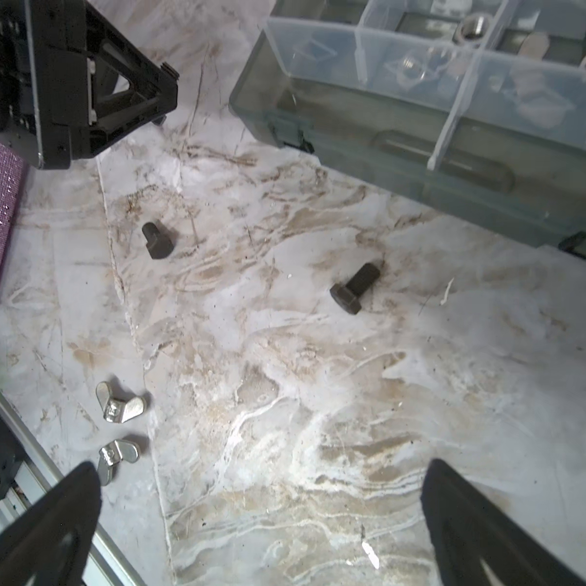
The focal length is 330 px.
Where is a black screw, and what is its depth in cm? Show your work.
Position in the image: (345, 294)
Opposite edges: (339, 304), (377, 267)
Size in pixels = √((377 - 339)² + (304 - 267)²) = 53 px
Actual size ≈ 3.7 cm
Distance from the camera = focal length × actual size / size in pixels = 330 × 3.7 / 53 = 23.0 cm
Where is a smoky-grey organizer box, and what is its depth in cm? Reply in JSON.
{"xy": [576, 159], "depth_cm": 20.1}
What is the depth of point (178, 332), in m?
0.292
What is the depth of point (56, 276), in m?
0.362
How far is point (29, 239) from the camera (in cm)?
38.8
